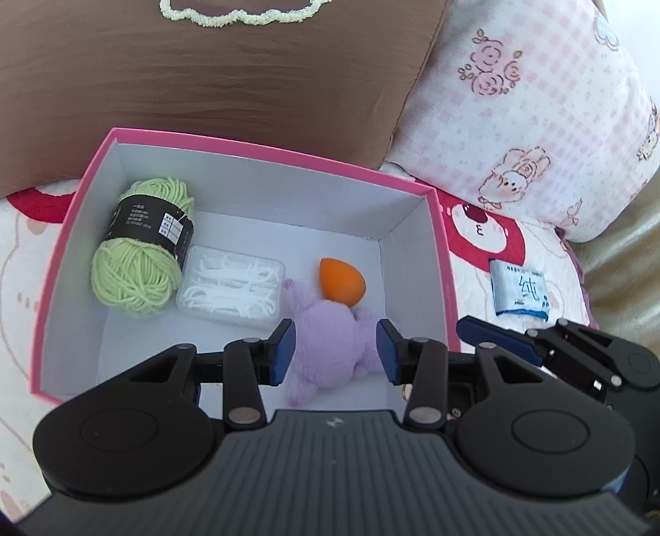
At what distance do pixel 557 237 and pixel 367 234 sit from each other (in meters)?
0.46

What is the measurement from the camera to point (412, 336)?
25.9cm

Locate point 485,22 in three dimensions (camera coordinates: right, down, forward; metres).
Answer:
(0.162, -0.245, 0.226)

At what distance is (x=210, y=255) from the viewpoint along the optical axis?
0.25 m

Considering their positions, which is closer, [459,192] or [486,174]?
[486,174]

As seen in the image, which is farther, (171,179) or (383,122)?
(383,122)

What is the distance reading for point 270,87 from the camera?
0.772 feet

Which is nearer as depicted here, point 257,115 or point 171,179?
point 171,179

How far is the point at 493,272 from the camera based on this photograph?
0.39 m

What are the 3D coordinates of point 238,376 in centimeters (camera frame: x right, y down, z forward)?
(-2.6, 3.3, 7.7)

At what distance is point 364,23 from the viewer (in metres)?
0.21

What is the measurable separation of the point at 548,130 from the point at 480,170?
0.12 meters

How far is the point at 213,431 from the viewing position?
5.3 cm

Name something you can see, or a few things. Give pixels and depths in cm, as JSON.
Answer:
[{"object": "lilac plush toy", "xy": [330, 342], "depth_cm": 24.6}, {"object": "orange makeup sponge", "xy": [342, 283], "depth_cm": 28.0}]

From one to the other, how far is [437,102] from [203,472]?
1.238ft

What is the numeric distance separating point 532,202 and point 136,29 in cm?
58.2

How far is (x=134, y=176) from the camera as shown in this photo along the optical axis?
22.5 centimetres

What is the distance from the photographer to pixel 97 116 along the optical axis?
0.20 metres
